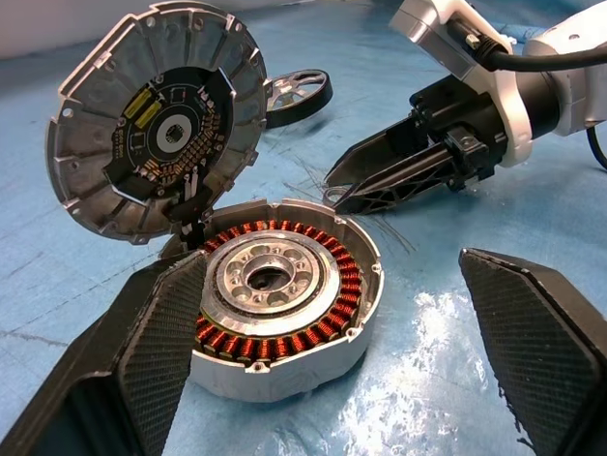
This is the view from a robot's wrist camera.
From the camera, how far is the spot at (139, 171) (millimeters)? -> Approx. 145 millimeters
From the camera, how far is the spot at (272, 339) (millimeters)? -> Approx. 140 millimeters
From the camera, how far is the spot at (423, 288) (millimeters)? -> Approx. 192 millimeters
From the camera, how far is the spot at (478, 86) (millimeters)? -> Approx. 199 millimeters
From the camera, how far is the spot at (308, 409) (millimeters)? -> Approx. 145 millimeters
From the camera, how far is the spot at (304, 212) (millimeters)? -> Approx. 191 millimeters
